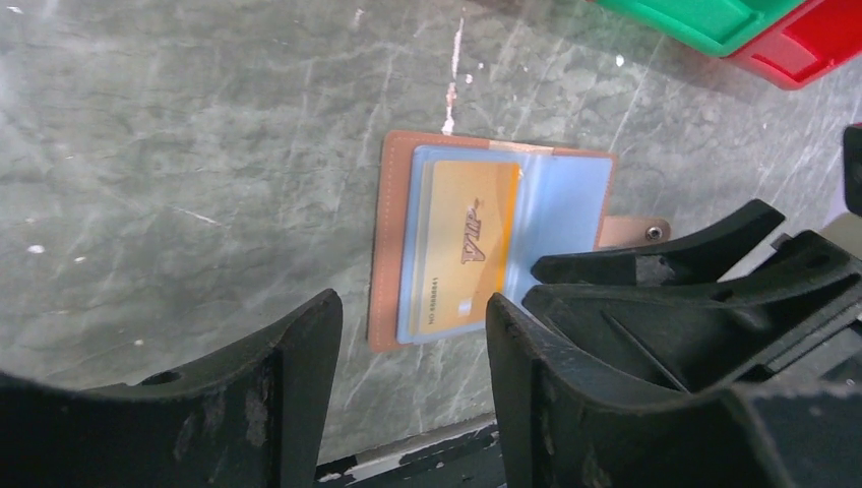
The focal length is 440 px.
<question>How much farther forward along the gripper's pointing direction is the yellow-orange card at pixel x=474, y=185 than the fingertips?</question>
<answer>7.9 centimetres</answer>
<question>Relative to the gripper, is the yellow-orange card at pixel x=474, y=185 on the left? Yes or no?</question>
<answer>no</answer>
